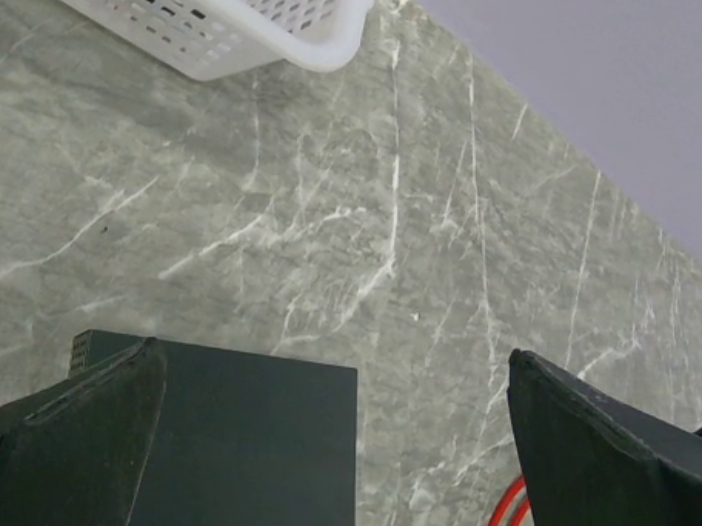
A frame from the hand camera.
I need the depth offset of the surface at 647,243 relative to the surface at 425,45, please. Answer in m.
0.220 metres
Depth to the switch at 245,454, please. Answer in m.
0.304 metres
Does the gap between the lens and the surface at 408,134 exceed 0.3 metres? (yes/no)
Yes
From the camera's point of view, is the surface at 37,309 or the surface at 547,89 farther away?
The surface at 547,89
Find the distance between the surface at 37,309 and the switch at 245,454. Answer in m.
0.122 metres
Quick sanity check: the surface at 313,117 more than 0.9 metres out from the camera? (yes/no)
No
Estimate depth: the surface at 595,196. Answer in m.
0.696 metres
